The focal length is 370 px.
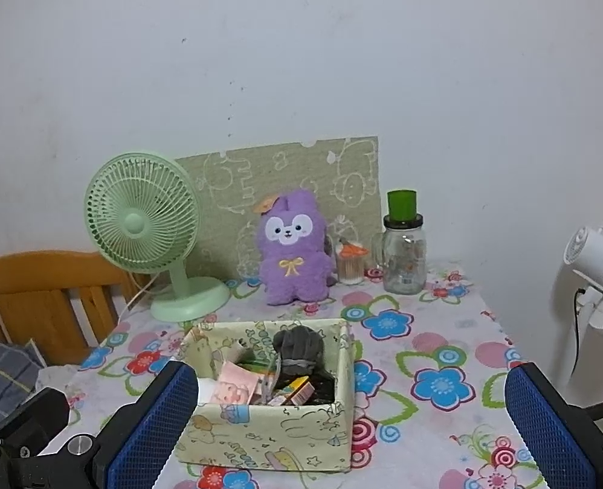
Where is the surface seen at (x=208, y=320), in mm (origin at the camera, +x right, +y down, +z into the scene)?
(-175, 139, 667)

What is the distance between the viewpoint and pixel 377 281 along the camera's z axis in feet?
2.402

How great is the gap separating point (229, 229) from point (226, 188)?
9.2 cm

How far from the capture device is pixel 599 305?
60.5 cm

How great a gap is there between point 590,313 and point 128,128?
43.57 inches

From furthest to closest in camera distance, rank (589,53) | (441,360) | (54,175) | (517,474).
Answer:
(54,175) > (589,53) > (441,360) > (517,474)

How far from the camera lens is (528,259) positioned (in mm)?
759

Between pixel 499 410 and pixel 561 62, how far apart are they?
739mm

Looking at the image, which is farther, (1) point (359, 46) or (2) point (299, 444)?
(1) point (359, 46)

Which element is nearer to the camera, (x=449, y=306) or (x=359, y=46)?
(x=449, y=306)

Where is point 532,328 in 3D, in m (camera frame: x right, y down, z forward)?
(0.596, 0.217, 0.816)

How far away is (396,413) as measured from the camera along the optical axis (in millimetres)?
387

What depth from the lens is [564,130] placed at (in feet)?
2.143

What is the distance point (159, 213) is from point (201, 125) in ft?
0.841

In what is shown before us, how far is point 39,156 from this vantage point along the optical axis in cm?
78.3

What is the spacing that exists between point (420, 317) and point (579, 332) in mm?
429

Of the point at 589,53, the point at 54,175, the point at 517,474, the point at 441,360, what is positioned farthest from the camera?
the point at 54,175

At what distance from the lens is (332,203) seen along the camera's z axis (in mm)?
769

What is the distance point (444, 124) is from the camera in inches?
27.15

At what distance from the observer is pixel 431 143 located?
0.706m

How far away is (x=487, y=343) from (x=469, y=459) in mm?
217

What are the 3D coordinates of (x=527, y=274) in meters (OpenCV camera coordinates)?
(0.538, 0.070, 0.771)

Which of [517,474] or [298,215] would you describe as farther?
[298,215]
